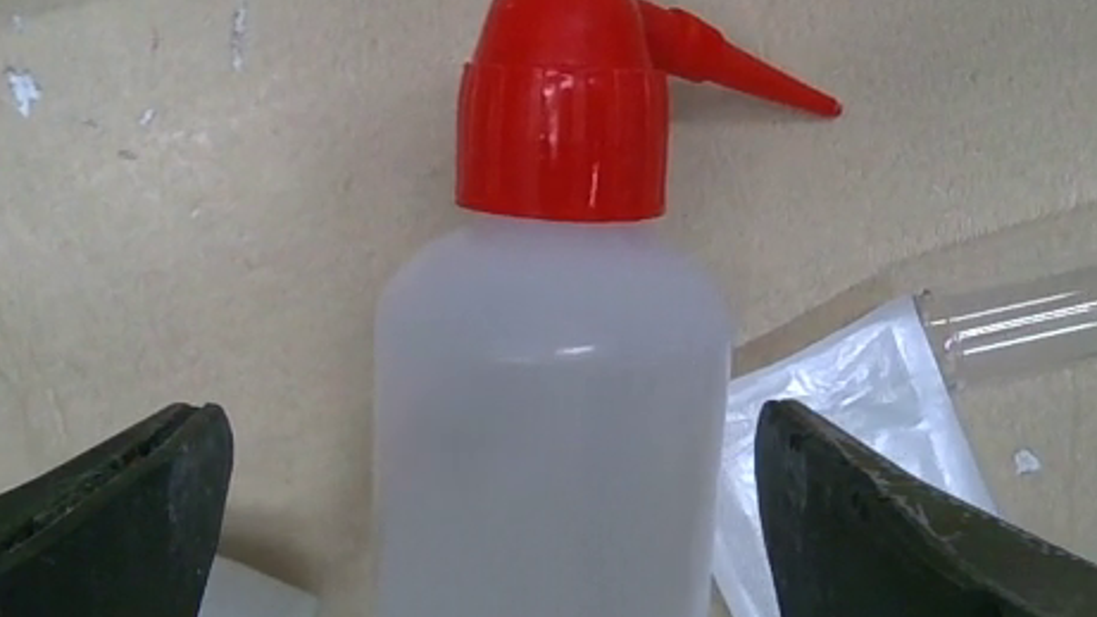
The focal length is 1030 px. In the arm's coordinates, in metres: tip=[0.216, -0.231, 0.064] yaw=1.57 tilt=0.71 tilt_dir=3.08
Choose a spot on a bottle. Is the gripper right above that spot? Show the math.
Bottle: at (553, 577)
Where the gripper would land: (488, 405)
Offset right in the picture ≈ 0.010 m
Offset up in the picture ≈ -0.028 m
Picture right, in the arm's axes = (cos(yaw), sin(yaw)) = (cos(1.57), sin(1.57)) = (0.001, 1.000)
Picture up, in the arm's axes = (-sin(yaw), cos(yaw)) = (-1.000, 0.001)
Move = offset right × picture right + offset up × picture up = 0.010 × (0.001, 1.000) + (-0.028) × (-1.000, 0.001) = (0.028, 0.010) m
Target = tip + move = (0.216, -0.231) + (0.028, 0.010) = (0.244, -0.221) m
Length of the move = √(0.028² + 0.010²) = 0.030 m
Lined up (within 0.02 m)? 0.030 ≥ 0.02, so no
